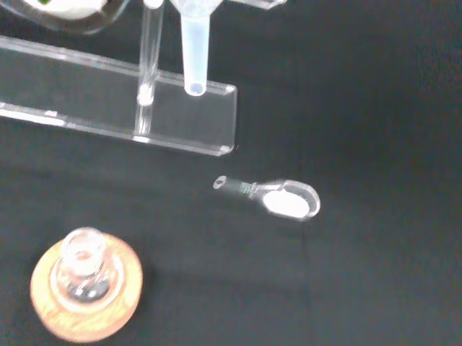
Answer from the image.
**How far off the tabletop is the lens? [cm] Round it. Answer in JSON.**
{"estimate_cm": 37}

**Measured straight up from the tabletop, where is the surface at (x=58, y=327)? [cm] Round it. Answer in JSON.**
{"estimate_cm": 3}

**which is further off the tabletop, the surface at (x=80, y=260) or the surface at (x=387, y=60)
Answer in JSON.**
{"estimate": "surface at (x=80, y=260)"}

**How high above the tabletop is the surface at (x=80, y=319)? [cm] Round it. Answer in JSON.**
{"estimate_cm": 3}

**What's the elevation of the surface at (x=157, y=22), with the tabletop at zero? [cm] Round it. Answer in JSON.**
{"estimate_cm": 11}

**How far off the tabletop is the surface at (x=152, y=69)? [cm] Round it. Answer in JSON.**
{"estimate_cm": 5}

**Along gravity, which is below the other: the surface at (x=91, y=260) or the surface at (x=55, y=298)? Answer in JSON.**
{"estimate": "surface at (x=55, y=298)"}

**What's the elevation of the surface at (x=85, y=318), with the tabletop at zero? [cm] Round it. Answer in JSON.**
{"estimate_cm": 3}

